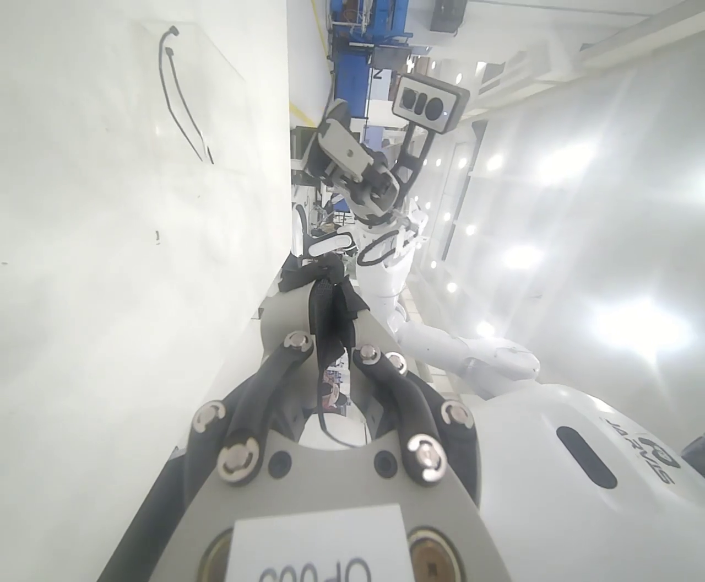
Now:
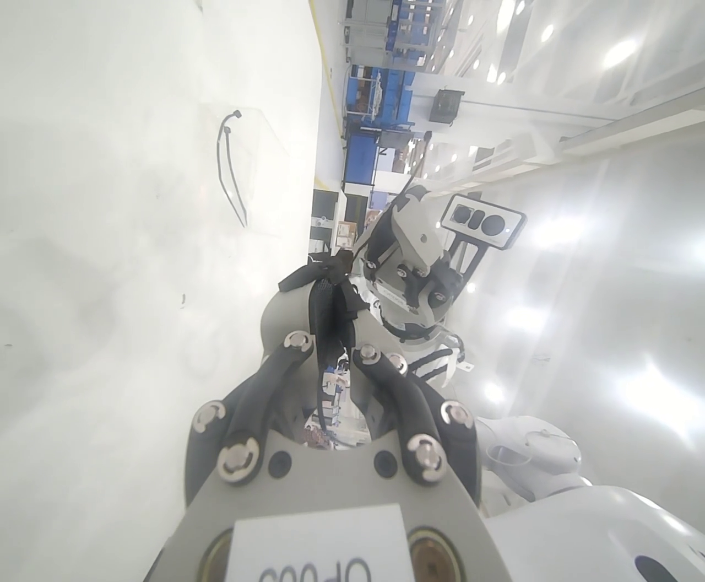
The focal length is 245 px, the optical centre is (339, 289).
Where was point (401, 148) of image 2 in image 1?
[398, 69]
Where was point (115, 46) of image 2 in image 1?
out of view
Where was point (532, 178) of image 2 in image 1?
[545, 100]
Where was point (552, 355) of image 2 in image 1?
[544, 292]
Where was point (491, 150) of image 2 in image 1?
[501, 66]
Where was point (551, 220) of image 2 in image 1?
[559, 150]
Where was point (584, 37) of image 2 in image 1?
out of view
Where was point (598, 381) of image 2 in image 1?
[585, 313]
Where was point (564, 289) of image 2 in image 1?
[564, 226]
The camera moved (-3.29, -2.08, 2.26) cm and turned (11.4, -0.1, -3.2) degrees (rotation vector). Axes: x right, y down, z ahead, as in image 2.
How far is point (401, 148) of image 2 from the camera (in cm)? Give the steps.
Same point in image 1: (398, 69)
Lens distortion: small
With the camera's turn undone = (398, 69) rotated by (-11.4, 0.1, 3.2) degrees = (400, 147)
Parallax in x = 400 - 401 = -1 px, too small to triangulate
Estimated depth ≈ 544.5 cm
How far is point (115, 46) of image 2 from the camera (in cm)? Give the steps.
Same point in image 1: out of view, so can't triangulate
Estimated depth ≈ 12.2 cm
